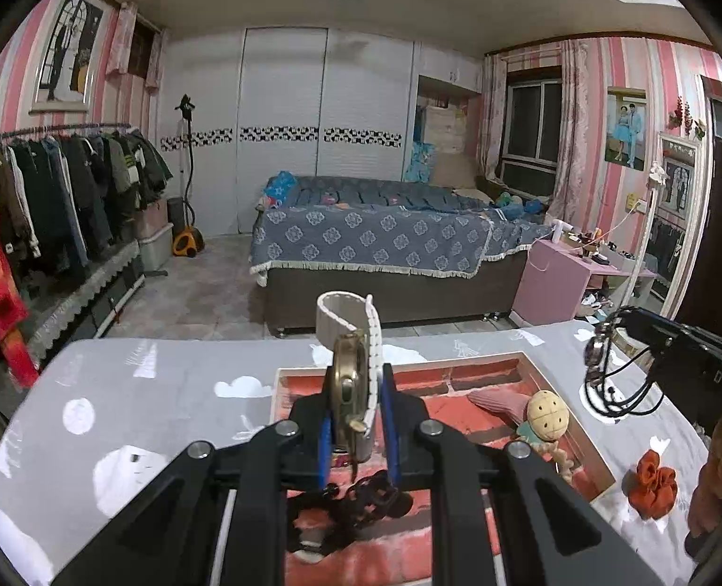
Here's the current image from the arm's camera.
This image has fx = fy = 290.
Q1. Which sits closer to the camera, the spot at (280, 159) or the spot at (545, 395), in this frame? Answer in a sentence.
A1. From the camera's viewpoint, the closer of the spot at (280, 159) and the spot at (545, 395) is the spot at (545, 395).

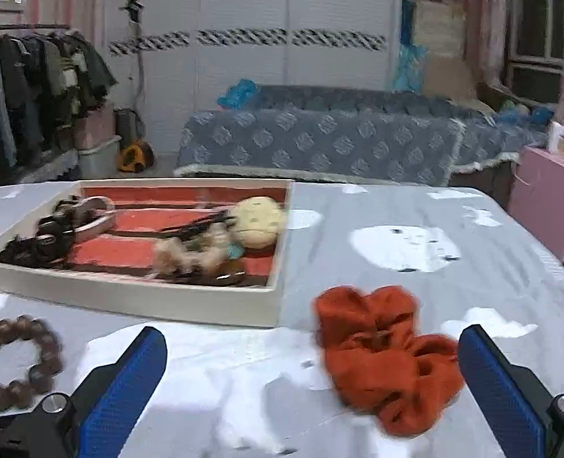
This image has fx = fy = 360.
Q2. Which sits closer to the camera, the spot at (482, 276) or the spot at (99, 151), in this frame? Answer in a sentence.
A2. From the camera's viewpoint, the closer of the spot at (482, 276) and the spot at (99, 151) is the spot at (482, 276).

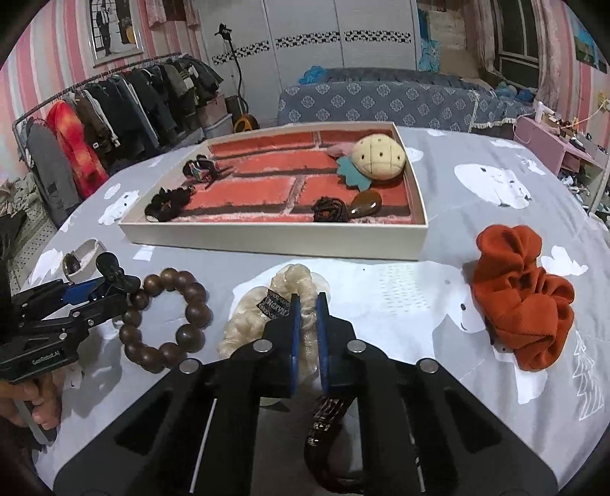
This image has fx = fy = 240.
Q3. Which sits closer to the camera, the spot at (360, 287) or the spot at (439, 337), in this frame? Answer in a sentence.
A3. From the camera's viewpoint, the closer of the spot at (360, 287) and the spot at (439, 337) is the spot at (439, 337).

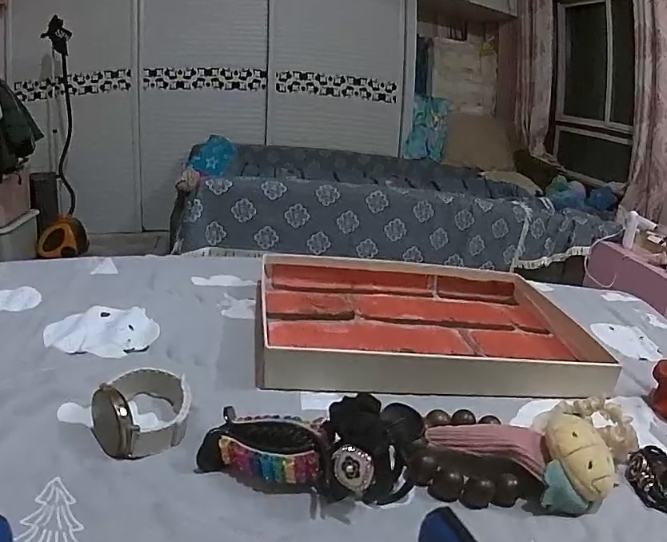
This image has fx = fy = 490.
Q4. Which sits closer to the camera, the spot at (114, 168) or the spot at (61, 539), in this frame? Answer in a sentence.
A4. From the camera's viewpoint, the closer of the spot at (114, 168) and the spot at (61, 539) is the spot at (61, 539).

